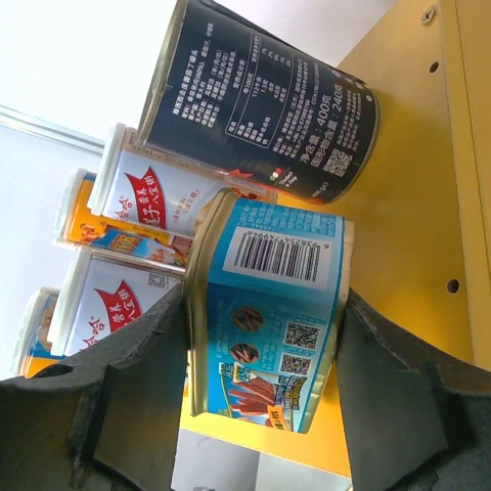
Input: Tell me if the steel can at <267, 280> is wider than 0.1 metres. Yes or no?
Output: no
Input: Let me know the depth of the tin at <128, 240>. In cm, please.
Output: Its depth is about 35.1 centimetres.
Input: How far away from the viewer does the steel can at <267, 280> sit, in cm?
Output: Roughly 12.4 centimetres.
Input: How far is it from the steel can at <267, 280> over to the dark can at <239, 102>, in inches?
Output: Approximately 3.5 inches.
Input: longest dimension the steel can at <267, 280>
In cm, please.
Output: My estimate is 8.4 centimetres.
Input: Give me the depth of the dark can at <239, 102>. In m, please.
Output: 0.174 metres, roughly.
